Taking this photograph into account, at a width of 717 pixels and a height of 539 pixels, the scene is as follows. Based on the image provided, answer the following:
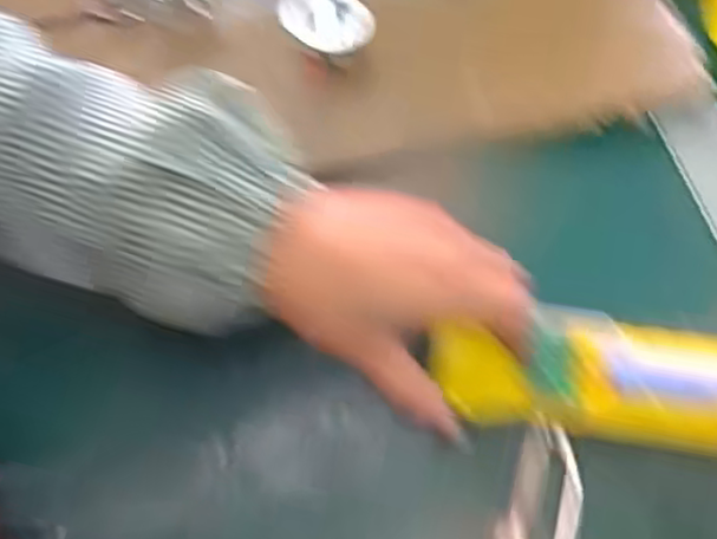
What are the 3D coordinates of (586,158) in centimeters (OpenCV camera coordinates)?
(13.2, -6.4, 47.6)

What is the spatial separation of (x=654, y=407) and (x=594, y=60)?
0.234 meters

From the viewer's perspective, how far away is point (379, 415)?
40.3 centimetres

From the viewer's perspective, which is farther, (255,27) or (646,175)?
(255,27)

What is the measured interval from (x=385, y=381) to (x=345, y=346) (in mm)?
25

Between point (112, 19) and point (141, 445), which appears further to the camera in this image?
point (112, 19)

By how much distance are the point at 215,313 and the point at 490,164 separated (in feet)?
0.685

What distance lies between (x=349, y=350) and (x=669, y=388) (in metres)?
0.147

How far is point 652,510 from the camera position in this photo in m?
0.382

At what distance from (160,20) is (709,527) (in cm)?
41.4

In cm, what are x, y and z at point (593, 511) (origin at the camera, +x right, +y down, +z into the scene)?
(11.2, 11.5, 39.0)

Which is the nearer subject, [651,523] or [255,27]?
[651,523]

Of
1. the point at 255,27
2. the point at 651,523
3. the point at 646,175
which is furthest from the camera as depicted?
the point at 255,27

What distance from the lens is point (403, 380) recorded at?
35.9 centimetres

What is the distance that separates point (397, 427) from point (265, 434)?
0.207ft

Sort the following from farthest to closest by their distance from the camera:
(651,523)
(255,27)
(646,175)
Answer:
(255,27) → (646,175) → (651,523)

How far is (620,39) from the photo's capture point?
1.650ft

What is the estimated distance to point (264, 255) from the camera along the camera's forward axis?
334 millimetres

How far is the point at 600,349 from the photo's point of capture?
1.244 feet

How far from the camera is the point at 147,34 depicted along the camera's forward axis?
52.6 centimetres

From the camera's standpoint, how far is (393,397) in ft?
1.200

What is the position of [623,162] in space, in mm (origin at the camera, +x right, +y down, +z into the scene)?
(150, -61, 467)

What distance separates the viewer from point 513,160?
1.619ft
